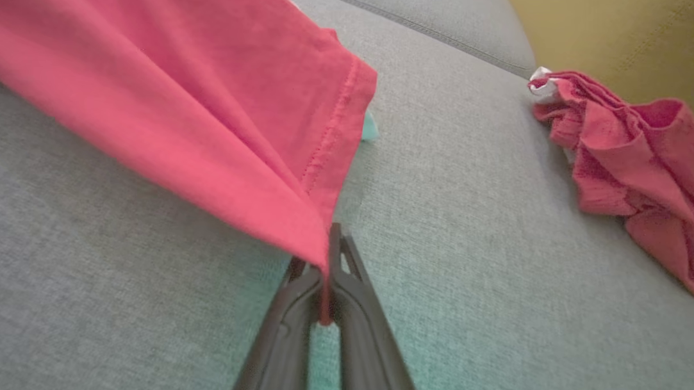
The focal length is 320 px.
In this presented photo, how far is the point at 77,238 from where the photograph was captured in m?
0.107

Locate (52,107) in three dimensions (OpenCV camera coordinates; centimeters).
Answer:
(-11.2, -3.3, 10.9)

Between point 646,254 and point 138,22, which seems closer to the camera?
point 138,22

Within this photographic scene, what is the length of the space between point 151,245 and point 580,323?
0.658ft

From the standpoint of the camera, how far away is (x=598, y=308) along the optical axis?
169mm

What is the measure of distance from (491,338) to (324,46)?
15.6 cm

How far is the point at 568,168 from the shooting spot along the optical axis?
9.74 inches

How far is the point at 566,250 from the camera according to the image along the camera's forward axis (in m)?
0.187

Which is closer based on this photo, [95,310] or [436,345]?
[95,310]

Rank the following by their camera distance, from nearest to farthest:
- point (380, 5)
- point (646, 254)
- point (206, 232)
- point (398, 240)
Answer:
1. point (206, 232)
2. point (398, 240)
3. point (646, 254)
4. point (380, 5)

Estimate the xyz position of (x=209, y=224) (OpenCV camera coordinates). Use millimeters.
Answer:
(-57, 12, 126)

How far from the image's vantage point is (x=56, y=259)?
0.333ft

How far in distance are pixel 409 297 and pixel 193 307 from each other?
0.287 ft

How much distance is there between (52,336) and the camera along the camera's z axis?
9.0 centimetres

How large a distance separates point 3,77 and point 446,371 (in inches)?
8.33

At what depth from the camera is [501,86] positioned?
0.314 metres

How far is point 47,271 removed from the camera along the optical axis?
99 mm
